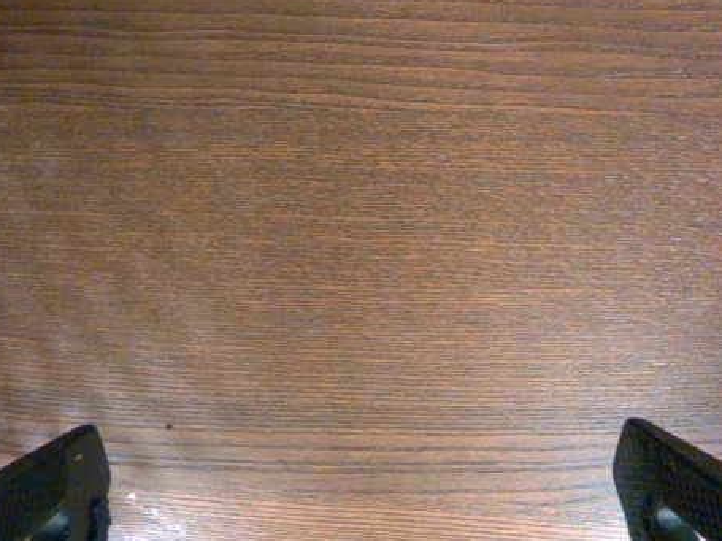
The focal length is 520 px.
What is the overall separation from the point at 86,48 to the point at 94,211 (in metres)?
0.07

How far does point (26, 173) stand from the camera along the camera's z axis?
0.23 metres

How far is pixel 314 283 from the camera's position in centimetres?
22.3

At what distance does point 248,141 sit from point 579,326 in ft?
0.52

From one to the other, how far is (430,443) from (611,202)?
0.13m

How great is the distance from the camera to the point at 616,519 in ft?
0.74

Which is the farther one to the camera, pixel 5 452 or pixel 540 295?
pixel 5 452

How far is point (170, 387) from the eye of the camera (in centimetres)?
23.6

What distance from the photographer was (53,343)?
23.8cm

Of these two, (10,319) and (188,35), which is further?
(10,319)

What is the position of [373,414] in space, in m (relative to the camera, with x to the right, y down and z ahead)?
(0.006, 0.064, 0.229)

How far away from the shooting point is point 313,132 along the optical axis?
21.4 cm

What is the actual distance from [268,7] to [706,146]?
0.603ft

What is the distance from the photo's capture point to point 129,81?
21.8 centimetres

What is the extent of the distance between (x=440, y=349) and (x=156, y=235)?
0.438 feet

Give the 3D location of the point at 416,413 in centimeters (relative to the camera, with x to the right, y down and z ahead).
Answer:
(2.4, 6.3, 22.7)

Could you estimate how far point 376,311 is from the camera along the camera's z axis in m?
0.22

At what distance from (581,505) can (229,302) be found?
18.0cm

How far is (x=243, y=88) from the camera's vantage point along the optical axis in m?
0.21

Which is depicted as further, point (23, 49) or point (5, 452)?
point (5, 452)

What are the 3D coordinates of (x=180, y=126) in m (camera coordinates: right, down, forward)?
(-0.077, -0.061, 0.219)
